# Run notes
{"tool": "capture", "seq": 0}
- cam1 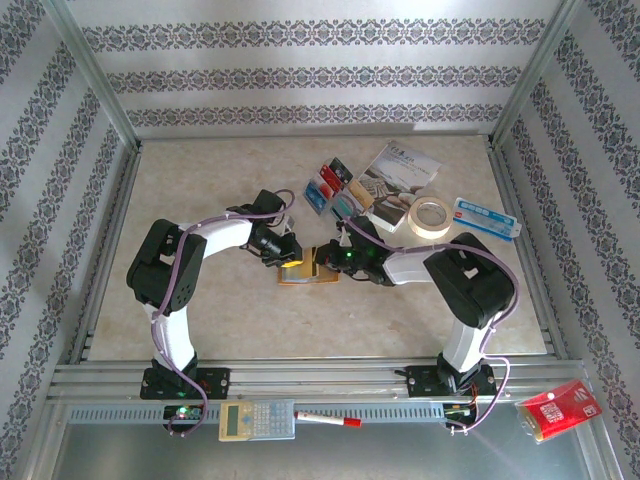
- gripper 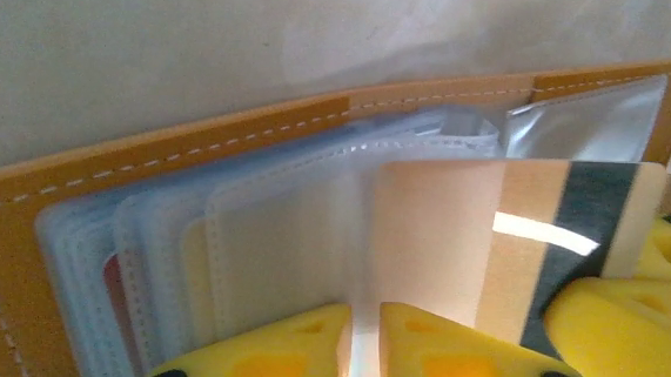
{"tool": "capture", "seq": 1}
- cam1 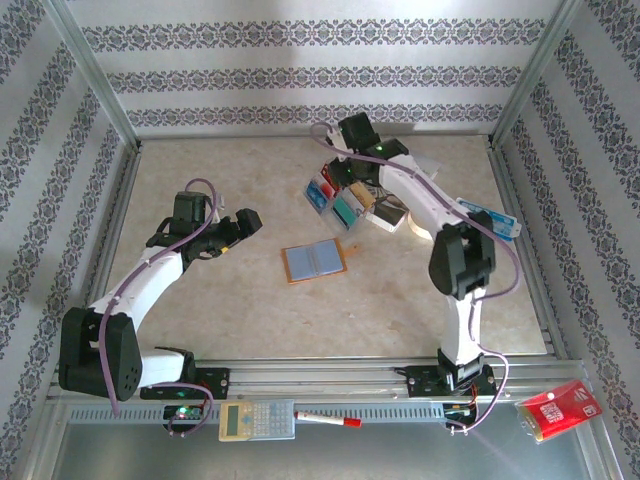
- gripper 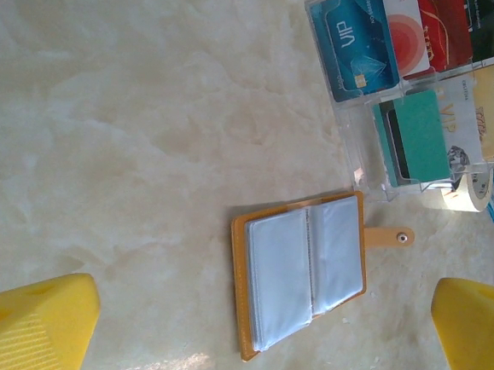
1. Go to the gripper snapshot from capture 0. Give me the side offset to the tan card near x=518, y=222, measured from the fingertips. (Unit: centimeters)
3.0 centimetres right
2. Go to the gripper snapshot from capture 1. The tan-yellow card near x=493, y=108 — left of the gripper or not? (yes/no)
no
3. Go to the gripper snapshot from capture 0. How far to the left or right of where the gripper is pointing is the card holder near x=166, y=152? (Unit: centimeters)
2.7 centimetres left
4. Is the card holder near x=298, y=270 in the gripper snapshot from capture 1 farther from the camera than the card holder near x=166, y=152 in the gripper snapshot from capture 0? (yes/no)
yes
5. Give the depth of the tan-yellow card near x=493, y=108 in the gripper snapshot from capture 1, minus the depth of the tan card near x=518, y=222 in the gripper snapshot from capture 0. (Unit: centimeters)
22.1 centimetres
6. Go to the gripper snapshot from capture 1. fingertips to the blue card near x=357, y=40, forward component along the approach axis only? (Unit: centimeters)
23.8 centimetres
